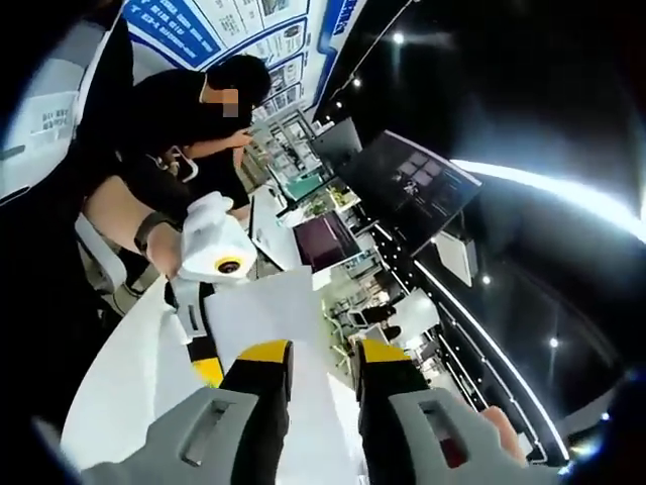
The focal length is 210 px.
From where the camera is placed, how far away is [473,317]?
3.343 metres

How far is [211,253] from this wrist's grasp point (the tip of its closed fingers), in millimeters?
123

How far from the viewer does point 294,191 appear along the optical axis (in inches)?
59.20

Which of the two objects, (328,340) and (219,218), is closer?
(219,218)

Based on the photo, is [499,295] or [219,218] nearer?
[219,218]

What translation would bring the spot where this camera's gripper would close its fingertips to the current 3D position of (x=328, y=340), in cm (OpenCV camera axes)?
(7.7, 159.2, 330.2)

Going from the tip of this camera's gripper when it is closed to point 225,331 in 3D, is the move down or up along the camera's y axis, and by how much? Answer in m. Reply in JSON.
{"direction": "down", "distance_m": 0.024}

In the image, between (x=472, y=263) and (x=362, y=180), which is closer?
(x=362, y=180)

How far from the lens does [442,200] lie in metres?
0.600

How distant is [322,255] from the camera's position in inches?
31.06

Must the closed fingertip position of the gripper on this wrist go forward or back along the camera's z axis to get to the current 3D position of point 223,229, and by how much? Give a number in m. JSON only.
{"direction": "forward", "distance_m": 0.047}

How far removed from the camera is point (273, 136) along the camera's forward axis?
4287mm

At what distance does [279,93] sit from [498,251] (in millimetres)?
3955

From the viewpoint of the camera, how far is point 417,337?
5.464m

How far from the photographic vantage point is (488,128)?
1.392m

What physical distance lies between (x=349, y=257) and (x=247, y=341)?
0.599 metres

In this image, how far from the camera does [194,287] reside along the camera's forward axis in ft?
0.599

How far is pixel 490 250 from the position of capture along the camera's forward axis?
234.1 cm

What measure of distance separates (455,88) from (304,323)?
8.201ft

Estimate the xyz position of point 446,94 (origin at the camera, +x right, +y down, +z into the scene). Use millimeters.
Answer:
(1345, -1643, 1592)

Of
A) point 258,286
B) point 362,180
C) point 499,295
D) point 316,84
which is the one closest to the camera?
point 258,286

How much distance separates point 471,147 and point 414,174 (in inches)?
74.86

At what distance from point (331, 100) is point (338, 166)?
3827 mm

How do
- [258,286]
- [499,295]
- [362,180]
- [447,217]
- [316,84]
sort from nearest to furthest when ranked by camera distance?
[258,286]
[447,217]
[362,180]
[499,295]
[316,84]

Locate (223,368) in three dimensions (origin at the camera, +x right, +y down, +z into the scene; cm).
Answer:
(-9.6, 11.8, 16.3)

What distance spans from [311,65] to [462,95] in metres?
2.054

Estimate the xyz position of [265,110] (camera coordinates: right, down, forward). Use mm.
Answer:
(-1013, -2365, 3112)
